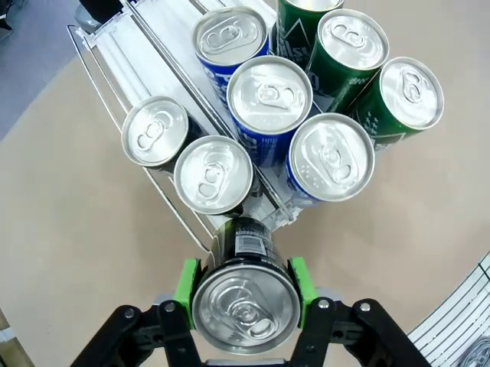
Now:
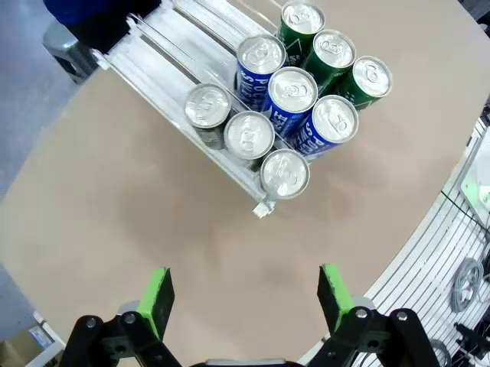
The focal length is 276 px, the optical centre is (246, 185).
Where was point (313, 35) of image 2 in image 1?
[322, 14]
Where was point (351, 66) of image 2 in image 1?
[378, 70]
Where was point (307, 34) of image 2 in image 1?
[313, 12]
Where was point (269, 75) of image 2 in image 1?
[235, 67]
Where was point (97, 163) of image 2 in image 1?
[59, 156]
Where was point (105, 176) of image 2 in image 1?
[64, 172]
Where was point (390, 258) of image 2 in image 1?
hidden
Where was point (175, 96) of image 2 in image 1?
[150, 90]
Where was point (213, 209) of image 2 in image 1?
[170, 240]
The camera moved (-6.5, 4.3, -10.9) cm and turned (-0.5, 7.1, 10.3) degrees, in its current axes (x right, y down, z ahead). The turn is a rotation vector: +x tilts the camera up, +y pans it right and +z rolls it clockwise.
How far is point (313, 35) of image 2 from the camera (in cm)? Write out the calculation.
Same point in image 1: (322, 14)
Lens distortion: too large to triangulate
Depth by eye ≈ 27.6 cm
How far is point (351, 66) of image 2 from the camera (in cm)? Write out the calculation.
Same point in image 1: (378, 70)
Lens distortion: too large to triangulate
Depth by eye ≈ 27.5 cm
